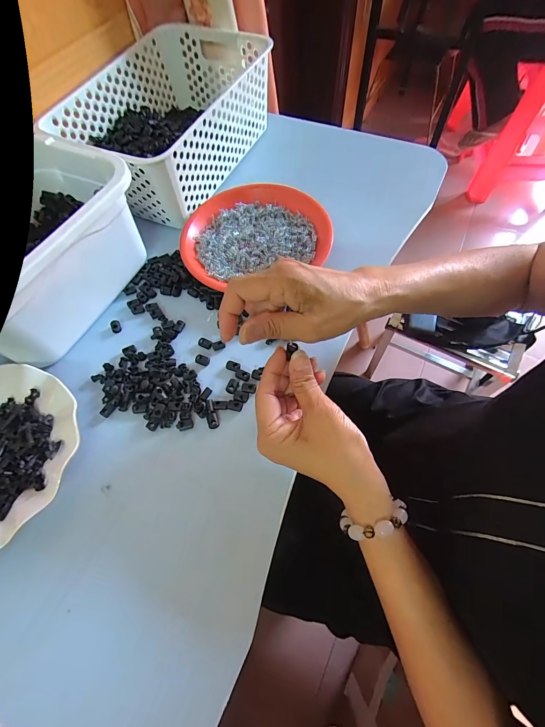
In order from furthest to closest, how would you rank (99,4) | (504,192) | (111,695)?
(504,192) > (99,4) > (111,695)

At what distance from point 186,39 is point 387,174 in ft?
1.275

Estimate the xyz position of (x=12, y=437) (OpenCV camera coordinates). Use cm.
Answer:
(-26.0, 7.4, 32.3)

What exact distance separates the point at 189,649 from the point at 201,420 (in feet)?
0.604

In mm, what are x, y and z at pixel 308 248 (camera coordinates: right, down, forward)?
(47, -149, 420)

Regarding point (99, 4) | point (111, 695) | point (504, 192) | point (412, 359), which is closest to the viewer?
point (111, 695)

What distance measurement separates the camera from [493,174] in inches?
51.11

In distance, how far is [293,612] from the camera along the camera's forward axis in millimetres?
441

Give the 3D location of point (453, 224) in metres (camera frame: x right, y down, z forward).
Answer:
(0.729, -0.560, 1.298)

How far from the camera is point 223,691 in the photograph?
23.3 centimetres

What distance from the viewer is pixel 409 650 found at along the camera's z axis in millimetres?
237

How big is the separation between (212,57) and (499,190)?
1287 millimetres

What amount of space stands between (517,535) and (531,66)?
143.8 cm

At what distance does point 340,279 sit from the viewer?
261mm

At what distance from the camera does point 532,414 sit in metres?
0.293

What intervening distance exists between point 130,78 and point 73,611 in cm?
67.0

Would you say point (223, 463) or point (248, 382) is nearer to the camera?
point (223, 463)

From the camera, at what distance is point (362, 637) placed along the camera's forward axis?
41.5 centimetres

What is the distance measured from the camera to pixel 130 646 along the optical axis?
252 mm

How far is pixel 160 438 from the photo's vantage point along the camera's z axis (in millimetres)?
328

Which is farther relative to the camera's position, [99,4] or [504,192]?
[504,192]

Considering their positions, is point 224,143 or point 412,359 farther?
point 412,359

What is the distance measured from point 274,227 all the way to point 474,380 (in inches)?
31.69
